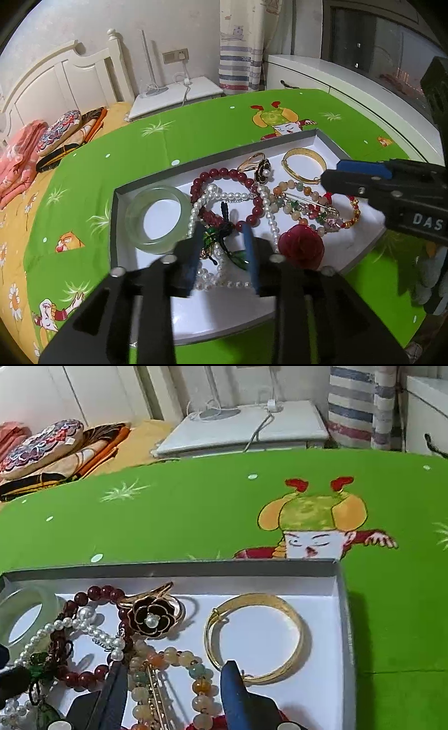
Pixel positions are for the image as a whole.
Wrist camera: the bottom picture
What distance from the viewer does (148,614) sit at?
184 millimetres

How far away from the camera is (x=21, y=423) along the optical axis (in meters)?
1.275

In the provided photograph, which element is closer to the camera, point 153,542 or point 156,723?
point 156,723

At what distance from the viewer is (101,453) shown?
1021 millimetres

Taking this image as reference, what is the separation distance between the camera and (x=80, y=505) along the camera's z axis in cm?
38.5

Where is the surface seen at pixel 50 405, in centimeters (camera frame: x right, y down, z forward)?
(-78.7, -72.2, 121.5)

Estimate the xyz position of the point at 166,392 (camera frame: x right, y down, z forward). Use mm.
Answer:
(-206, -644, 1141)

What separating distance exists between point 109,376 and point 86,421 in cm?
26.4

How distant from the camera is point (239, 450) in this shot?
0.886m

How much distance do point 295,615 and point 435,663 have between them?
0.097 metres

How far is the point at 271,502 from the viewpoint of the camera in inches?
11.74

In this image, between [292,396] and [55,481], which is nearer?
[55,481]

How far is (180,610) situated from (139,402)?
1228 millimetres

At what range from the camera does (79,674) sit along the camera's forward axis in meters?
0.179

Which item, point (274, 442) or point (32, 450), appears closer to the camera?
point (274, 442)

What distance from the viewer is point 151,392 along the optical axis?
117.1cm
